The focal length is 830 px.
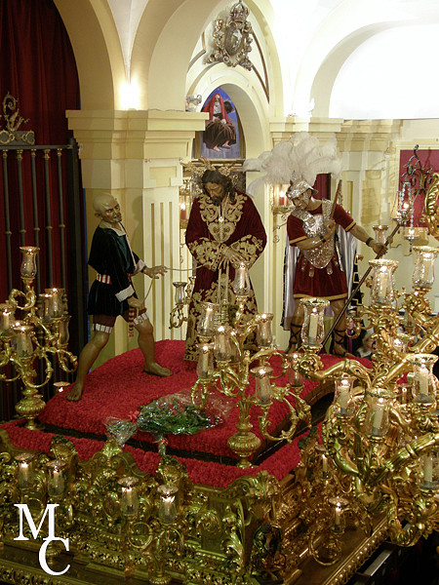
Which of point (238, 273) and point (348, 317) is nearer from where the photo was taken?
point (238, 273)

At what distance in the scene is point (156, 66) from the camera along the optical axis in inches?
308

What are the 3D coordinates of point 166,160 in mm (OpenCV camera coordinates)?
(-521, -1295, 8125)

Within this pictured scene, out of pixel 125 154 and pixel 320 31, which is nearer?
pixel 125 154

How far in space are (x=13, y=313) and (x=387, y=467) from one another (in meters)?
3.08

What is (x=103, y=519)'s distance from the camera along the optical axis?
5.21 m

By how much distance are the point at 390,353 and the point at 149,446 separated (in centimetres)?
225

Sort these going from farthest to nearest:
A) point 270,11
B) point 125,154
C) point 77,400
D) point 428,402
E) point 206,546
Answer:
point 270,11 > point 125,154 > point 77,400 > point 206,546 > point 428,402

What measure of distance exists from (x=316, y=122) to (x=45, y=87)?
18.1ft

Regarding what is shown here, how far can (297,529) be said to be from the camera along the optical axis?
202 inches

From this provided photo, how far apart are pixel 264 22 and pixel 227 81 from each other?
1086 mm

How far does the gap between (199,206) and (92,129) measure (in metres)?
1.35

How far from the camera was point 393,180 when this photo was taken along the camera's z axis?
14.1 meters

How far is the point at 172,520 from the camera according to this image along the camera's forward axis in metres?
4.65

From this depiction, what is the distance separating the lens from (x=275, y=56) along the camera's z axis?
436 inches

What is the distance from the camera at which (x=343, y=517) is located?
17.0 ft

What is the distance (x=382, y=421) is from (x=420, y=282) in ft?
3.55

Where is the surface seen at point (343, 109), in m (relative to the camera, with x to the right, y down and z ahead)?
(2.00, -2.95, 13.36)

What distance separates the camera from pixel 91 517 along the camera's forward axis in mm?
5281

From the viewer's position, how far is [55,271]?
762 cm

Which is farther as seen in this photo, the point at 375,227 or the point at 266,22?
the point at 266,22

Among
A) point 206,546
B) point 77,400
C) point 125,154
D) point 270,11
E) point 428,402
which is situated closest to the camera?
point 428,402

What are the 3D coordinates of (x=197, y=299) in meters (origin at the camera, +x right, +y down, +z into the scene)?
(-0.19, 0.06, 7.03)
